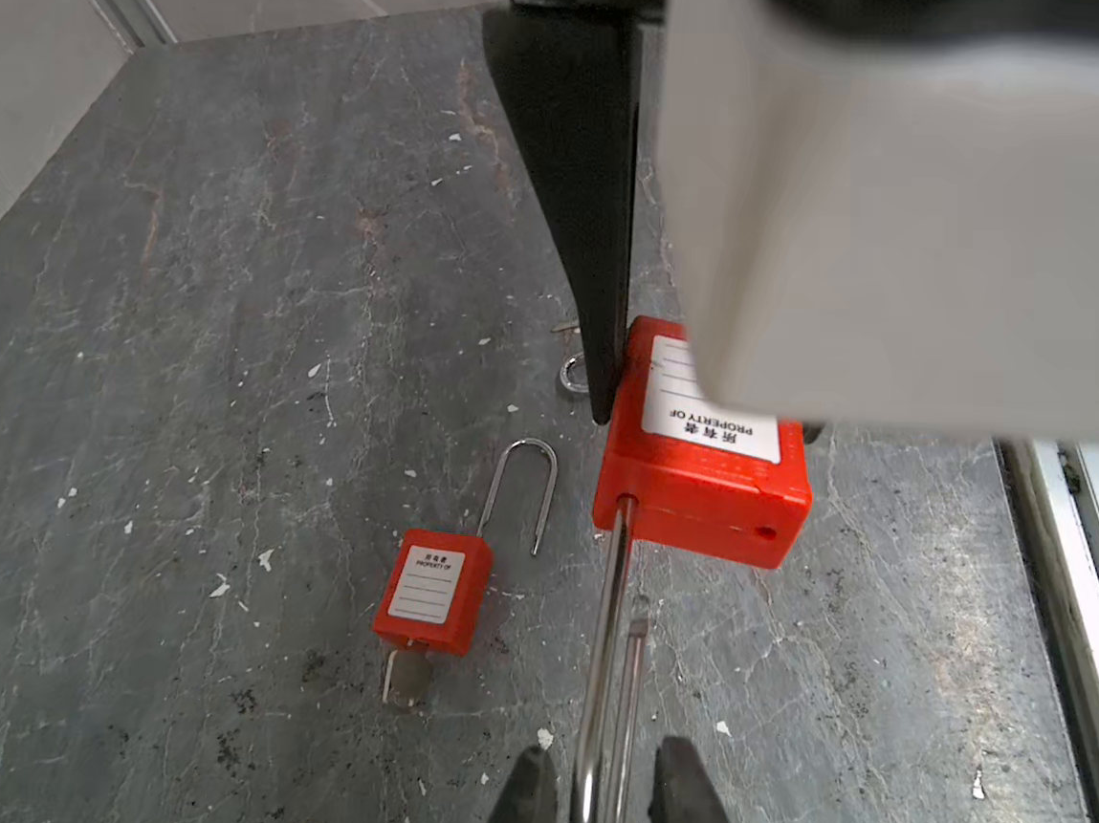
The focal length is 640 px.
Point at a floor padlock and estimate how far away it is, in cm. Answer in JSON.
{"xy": [436, 583], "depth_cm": 28.1}
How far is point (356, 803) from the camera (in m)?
0.260
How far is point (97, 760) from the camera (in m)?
0.285
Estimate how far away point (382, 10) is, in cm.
65.8
